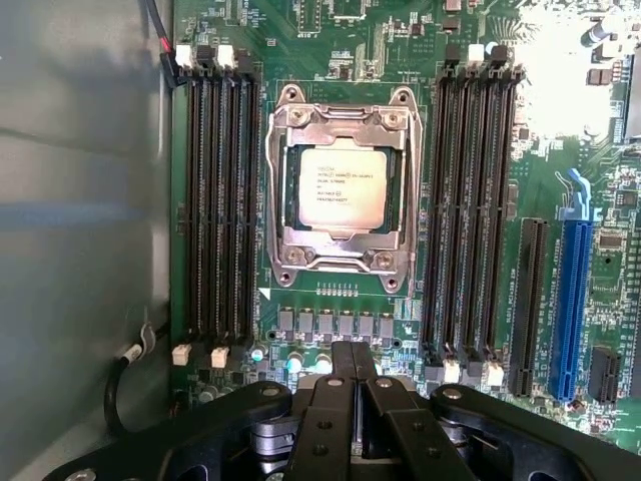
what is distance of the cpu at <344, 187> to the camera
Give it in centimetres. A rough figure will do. 19 centimetres, roughly.
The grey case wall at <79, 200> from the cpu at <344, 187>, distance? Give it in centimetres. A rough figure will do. It's about 11 centimetres.
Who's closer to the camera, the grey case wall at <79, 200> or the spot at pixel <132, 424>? The grey case wall at <79, 200> is the nearer one.
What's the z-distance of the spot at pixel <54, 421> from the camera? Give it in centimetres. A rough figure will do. 14 centimetres.
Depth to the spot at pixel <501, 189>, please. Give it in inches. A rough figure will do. Close to 8 inches.
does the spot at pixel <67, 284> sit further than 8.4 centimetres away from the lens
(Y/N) Y
